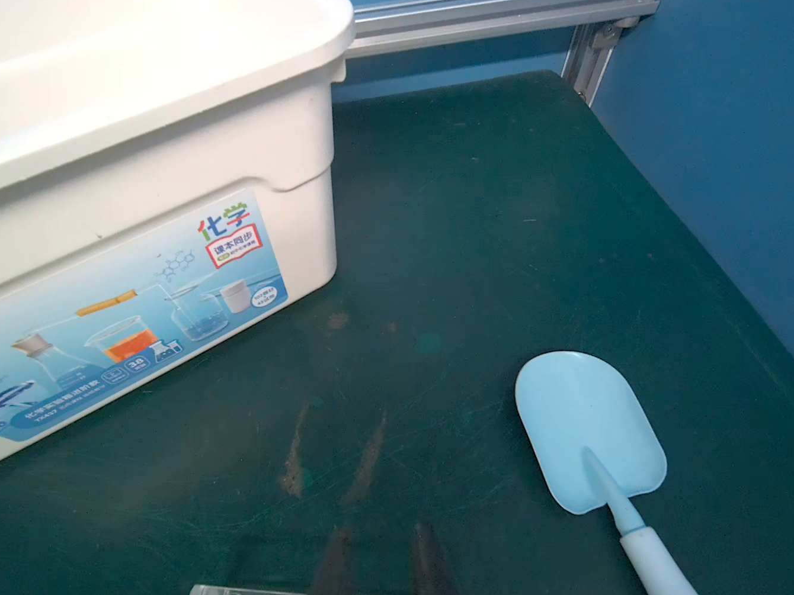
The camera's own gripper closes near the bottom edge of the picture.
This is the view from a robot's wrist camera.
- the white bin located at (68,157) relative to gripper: 10.6 centimeters to the left, then 7.1 centimeters up, then 8.8 centimeters forward
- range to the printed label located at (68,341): 20.8 centimeters
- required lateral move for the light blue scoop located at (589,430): right
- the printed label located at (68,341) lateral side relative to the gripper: left
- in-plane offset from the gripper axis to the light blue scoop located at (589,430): 13.2 centimeters to the right, then 7.7 centimeters down
